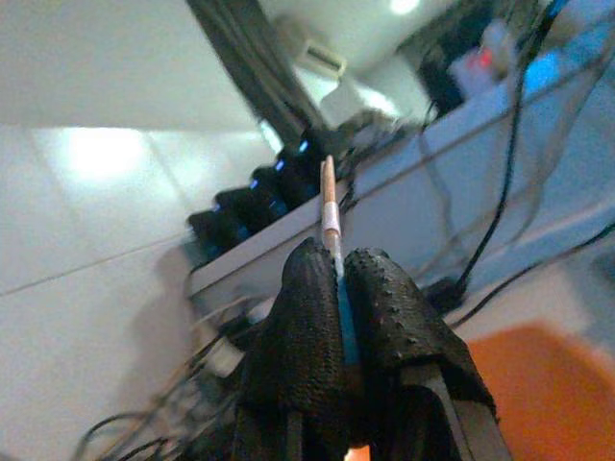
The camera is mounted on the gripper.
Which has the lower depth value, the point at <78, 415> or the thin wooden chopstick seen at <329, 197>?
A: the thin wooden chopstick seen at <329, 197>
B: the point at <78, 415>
A

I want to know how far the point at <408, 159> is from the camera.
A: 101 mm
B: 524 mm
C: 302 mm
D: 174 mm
B

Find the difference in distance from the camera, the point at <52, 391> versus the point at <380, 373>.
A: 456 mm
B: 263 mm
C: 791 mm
A

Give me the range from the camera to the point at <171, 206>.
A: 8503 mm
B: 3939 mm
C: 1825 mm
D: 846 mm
D

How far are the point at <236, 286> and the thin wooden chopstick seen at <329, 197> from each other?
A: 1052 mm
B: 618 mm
B

